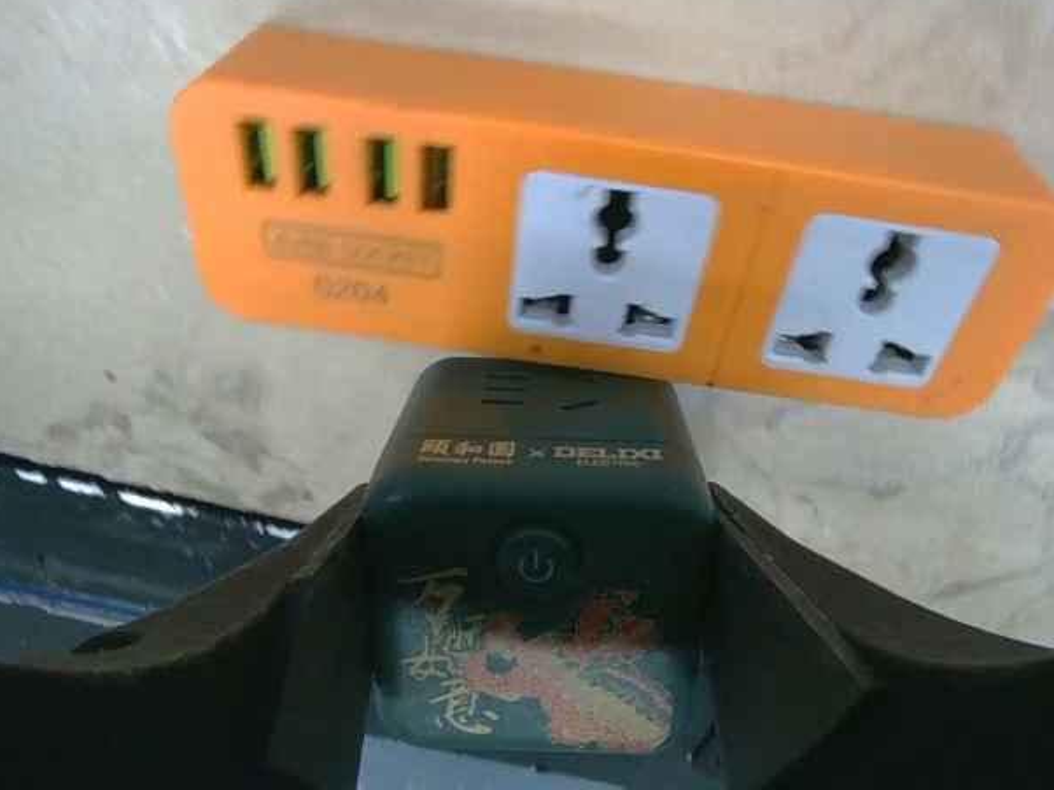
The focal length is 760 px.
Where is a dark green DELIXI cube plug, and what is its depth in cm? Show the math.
Position in the image: (534, 501)
Edges: (367, 553), (709, 558)
Apparent span = sqrt((709 - 367)^2 + (558 - 553)^2) = 342 px
Actual span: about 5.4 cm
Depth = focal length * actual span / apparent span = 760 * 5.4 / 342 = 12.0 cm
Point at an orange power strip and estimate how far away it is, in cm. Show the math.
Position in the image: (478, 204)
Edges: (599, 368), (641, 80)
Apparent span = sqrt((641 - 599)^2 + (368 - 80)^2) = 291 px
Actual span: about 5.6 cm
Depth = focal length * actual span / apparent span = 760 * 5.6 / 291 = 14.6 cm
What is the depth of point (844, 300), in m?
0.14
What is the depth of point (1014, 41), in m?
0.14
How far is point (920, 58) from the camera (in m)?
0.14
